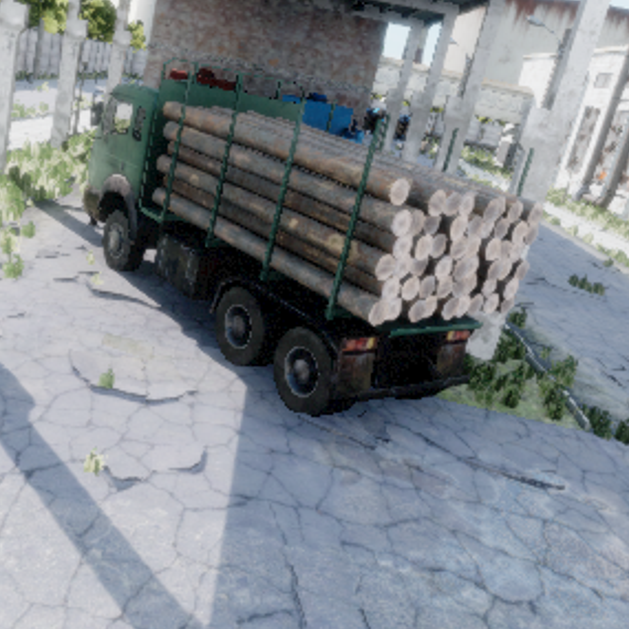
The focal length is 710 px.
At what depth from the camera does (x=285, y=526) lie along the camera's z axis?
7.70 metres

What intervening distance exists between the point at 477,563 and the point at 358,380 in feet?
9.08

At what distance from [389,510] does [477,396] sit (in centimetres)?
427

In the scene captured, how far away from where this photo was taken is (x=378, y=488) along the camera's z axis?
29.2 feet

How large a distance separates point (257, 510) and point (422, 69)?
2632 inches

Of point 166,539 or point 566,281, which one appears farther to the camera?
point 566,281

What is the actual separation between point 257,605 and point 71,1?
77.3 ft

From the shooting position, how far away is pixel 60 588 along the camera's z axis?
601 centimetres

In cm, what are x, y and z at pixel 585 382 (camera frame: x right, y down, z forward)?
(523, 128, 1473)

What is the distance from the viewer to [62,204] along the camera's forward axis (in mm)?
18081

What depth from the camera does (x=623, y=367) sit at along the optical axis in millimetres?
16237

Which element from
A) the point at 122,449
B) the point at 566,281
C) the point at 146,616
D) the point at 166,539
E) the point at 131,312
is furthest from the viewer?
the point at 566,281

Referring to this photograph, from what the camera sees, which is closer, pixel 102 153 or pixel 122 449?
pixel 122 449

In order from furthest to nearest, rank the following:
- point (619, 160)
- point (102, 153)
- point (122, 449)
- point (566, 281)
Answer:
point (619, 160) > point (566, 281) > point (102, 153) > point (122, 449)

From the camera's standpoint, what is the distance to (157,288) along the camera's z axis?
13.8 meters

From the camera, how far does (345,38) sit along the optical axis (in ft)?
104

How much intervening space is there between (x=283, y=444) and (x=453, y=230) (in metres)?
3.50

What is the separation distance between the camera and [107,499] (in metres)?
7.27

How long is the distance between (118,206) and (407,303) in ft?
25.4

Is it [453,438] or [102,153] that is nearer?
[453,438]

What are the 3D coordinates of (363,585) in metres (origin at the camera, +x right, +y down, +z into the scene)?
(0.42, 2.61, 7.16)

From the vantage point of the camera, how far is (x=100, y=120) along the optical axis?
533 inches

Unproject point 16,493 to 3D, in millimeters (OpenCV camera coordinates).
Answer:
(-3023, 1787, 6961)
